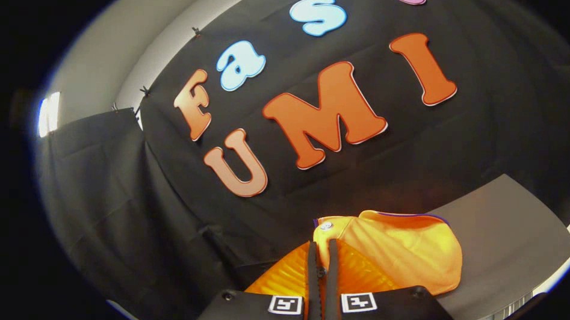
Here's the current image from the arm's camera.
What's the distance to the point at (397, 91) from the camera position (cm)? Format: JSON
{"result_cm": 56.6}
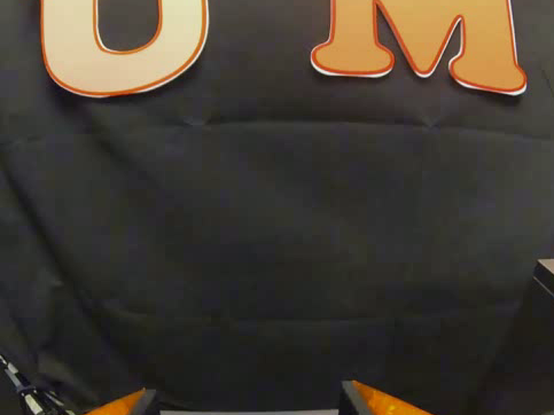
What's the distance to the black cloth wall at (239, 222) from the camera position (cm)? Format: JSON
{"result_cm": 58.5}
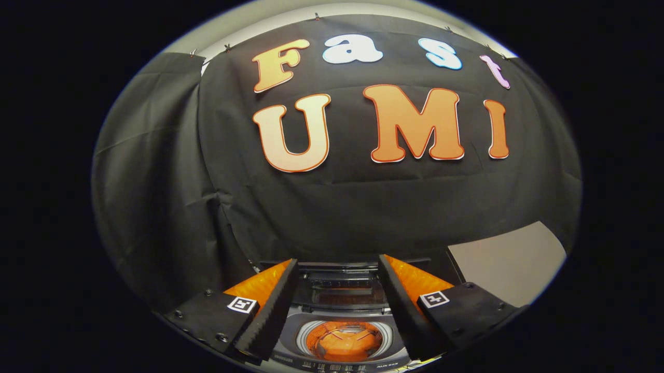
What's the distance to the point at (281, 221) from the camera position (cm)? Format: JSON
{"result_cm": 74.3}
